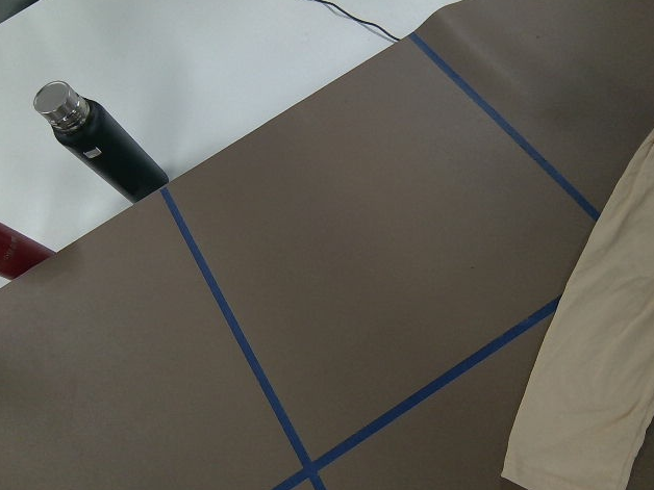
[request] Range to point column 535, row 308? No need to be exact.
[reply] approx. 0.50 m
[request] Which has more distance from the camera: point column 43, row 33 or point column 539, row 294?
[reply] point column 43, row 33
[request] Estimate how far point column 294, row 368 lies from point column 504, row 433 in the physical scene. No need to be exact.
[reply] approx. 0.22 m
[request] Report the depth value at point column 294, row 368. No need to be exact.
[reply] approx. 0.52 m
